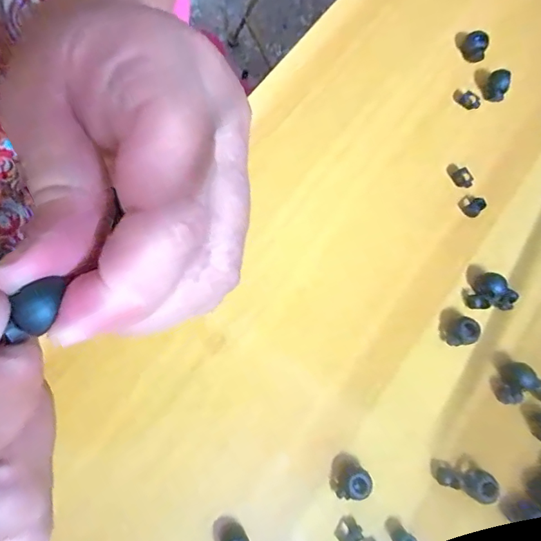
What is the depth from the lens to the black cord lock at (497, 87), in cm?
30.2
